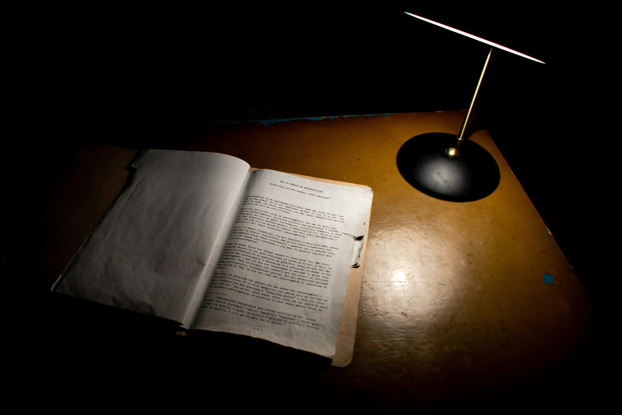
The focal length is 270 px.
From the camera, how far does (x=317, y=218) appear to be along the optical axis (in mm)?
549

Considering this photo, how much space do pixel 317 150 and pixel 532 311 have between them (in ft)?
1.89

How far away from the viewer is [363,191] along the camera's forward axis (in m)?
0.61

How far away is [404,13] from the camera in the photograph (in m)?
0.52

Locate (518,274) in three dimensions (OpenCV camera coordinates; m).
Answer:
(0.41, 0.13, 0.52)

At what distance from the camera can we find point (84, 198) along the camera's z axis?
58 cm

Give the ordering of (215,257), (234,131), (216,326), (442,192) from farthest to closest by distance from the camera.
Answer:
(234,131) → (442,192) → (215,257) → (216,326)

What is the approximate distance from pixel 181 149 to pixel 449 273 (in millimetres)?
729

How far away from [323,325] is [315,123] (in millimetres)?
594

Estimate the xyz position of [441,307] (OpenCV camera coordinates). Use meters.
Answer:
(0.24, 0.18, 0.48)

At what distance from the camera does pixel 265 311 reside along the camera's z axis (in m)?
0.43

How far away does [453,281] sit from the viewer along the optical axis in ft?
1.68

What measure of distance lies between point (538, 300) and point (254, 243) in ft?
1.75

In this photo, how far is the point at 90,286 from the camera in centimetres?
45

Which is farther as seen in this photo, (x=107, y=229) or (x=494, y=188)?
(x=494, y=188)

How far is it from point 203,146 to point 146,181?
0.68ft

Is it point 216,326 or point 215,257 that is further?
point 215,257

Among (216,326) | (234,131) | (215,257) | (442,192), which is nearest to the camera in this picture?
(216,326)

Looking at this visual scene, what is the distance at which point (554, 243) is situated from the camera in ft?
1.86

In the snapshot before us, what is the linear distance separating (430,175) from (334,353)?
0.44 m

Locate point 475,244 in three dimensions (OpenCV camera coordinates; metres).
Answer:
(0.35, 0.08, 0.56)

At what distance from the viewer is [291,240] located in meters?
0.52

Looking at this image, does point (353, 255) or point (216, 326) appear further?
point (353, 255)
